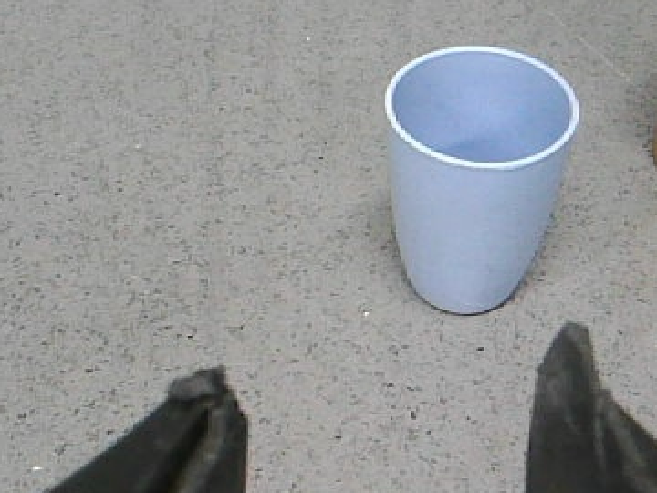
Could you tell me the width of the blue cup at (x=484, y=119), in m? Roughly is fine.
The real-world width of the blue cup at (x=484, y=119) is close to 0.07m.
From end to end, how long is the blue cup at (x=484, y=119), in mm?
Measured end to end, the blue cup at (x=484, y=119) is approximately 118mm.
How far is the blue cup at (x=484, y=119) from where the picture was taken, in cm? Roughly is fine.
The blue cup at (x=484, y=119) appears at a camera distance of 41cm.
